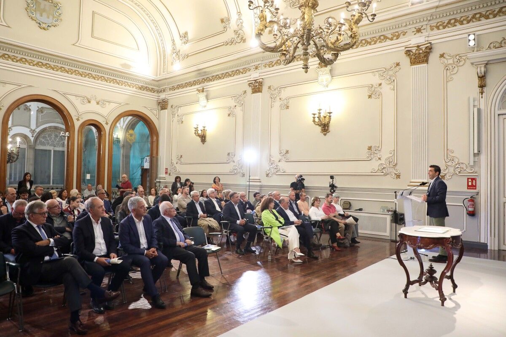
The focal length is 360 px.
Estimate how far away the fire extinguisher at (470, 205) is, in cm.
659.4
